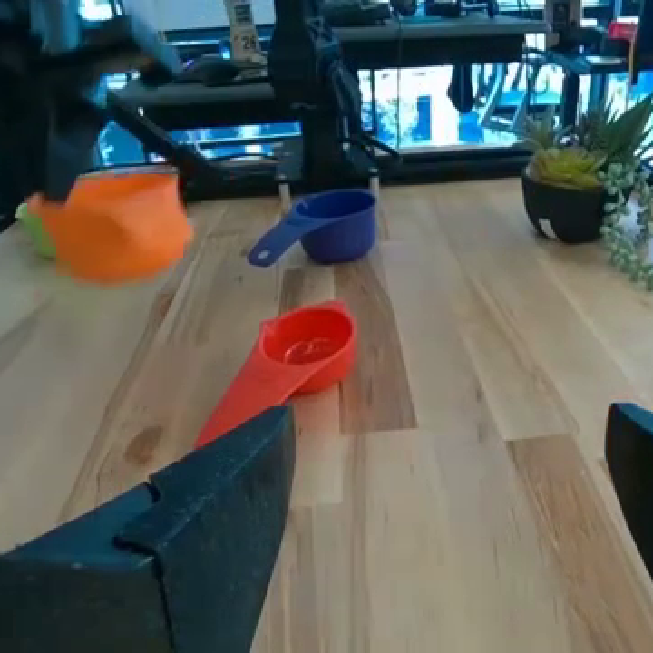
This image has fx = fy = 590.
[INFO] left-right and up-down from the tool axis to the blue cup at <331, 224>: left by 7.0 cm, then down by 3.7 cm
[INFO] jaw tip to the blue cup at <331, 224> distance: 41.0 cm
